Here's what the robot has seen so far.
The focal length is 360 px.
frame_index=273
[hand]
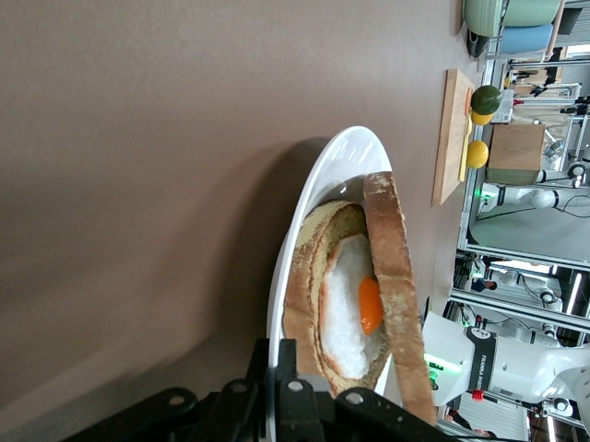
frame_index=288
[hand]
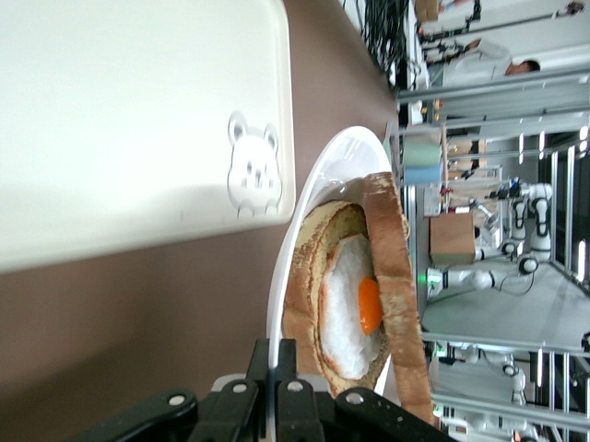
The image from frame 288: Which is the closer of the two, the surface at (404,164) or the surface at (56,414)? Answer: The surface at (56,414)
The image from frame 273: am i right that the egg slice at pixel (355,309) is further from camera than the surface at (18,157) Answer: Yes
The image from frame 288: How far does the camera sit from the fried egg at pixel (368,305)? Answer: 205 millimeters
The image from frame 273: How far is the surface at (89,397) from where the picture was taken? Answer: 115 millimeters
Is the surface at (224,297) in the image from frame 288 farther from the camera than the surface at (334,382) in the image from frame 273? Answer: Yes
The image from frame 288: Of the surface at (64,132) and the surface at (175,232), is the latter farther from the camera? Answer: Yes
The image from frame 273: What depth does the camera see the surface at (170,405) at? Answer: 106 millimeters
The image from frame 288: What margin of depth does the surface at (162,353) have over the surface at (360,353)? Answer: 50 millimeters
